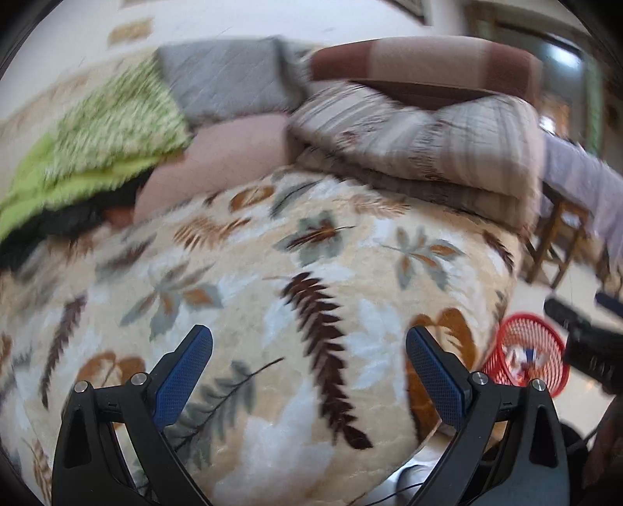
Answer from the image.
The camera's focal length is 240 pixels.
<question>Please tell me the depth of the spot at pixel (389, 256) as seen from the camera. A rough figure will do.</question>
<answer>0.35 metres</answer>
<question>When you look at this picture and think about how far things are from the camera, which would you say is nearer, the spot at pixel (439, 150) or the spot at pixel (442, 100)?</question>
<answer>the spot at pixel (439, 150)</answer>
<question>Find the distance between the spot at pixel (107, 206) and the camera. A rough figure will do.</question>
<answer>0.47 metres</answer>
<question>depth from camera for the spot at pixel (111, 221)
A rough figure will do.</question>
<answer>0.49 metres</answer>
